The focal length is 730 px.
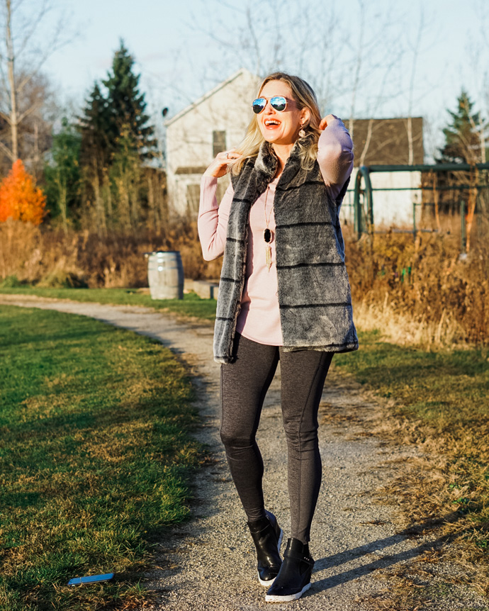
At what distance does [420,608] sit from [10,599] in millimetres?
1560

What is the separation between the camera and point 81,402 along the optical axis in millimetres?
6426

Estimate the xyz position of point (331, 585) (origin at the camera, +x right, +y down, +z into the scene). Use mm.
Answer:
(356, 1150, 2994)

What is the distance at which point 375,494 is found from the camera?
13.5 ft

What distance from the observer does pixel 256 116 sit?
3055mm

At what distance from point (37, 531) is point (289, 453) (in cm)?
137

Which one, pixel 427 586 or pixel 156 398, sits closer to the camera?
pixel 427 586

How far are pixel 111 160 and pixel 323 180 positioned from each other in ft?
135

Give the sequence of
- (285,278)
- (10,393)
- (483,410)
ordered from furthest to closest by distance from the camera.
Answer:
(10,393) > (483,410) > (285,278)

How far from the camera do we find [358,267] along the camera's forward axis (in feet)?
33.8

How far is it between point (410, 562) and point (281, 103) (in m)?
2.03

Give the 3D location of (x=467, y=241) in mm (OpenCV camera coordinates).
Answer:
(3556, -1023, 11648)

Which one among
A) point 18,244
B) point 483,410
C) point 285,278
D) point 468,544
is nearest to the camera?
point 285,278

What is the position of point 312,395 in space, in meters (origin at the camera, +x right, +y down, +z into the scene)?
(0.27, 0.35, 2.86)

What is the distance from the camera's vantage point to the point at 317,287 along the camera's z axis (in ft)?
9.22

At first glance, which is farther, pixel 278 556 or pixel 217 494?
pixel 217 494

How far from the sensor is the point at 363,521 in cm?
372

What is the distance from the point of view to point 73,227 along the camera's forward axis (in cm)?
3656

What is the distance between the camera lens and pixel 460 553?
3264 mm

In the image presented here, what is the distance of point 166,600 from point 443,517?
1579mm

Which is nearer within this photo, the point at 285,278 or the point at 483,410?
the point at 285,278

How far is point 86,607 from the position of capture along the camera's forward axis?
2752 mm

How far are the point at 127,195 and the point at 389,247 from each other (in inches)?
696
